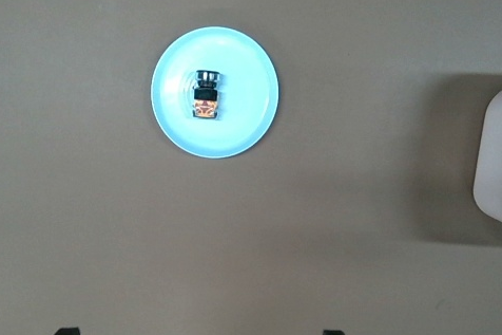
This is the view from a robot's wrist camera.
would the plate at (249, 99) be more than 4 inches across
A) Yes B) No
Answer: A
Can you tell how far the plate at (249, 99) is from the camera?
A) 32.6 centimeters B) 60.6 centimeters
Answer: B
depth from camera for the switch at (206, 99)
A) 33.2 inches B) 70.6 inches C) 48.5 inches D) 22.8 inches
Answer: D
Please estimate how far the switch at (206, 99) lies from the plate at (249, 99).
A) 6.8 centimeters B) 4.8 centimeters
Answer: A
